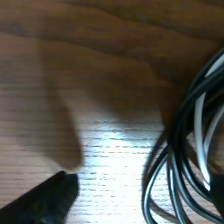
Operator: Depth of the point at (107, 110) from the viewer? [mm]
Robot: 94
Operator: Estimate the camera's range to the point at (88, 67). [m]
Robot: 0.088
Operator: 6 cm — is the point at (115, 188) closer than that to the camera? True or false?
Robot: false
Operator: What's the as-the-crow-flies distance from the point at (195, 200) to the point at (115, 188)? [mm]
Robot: 46
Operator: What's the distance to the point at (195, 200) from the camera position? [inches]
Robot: 4.2
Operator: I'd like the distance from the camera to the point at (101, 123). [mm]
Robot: 96
